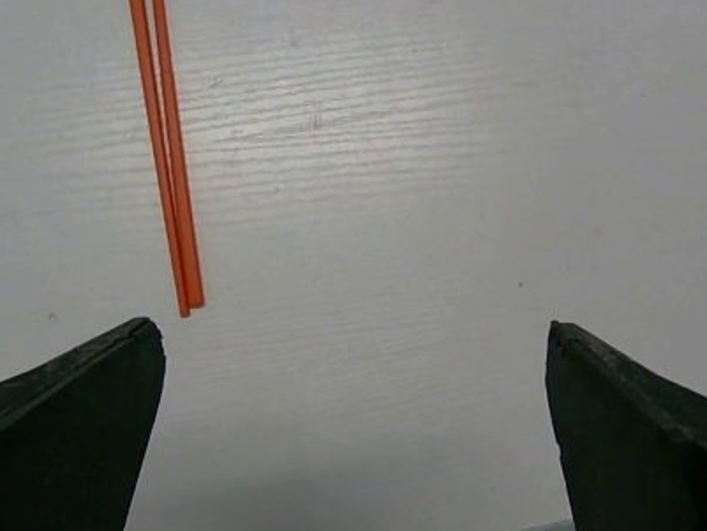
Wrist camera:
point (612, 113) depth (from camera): 335 millimeters
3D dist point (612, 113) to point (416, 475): 198 millimeters
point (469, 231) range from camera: 324 millimeters
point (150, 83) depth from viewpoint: 307 millimeters
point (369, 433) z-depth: 314 millimeters
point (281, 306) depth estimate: 311 millimeters
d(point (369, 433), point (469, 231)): 103 millimeters
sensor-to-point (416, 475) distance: 316 millimeters
